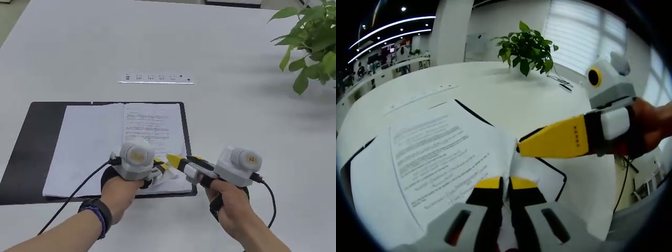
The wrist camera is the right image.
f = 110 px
The point at (496, 34) and the top page @ (436, 158) sit about 121.5 inches from each other.
For the point at (499, 48) versus the top page @ (436, 158), the deeper object is the point at (499, 48).
Between the point at (490, 137) and the point at (426, 202), the object deeper in the scene is the point at (490, 137).
Seen from the camera, the point at (419, 134) lies at a depth of 6.1 inches.
The depth at the point at (581, 119) is 2.5 inches.
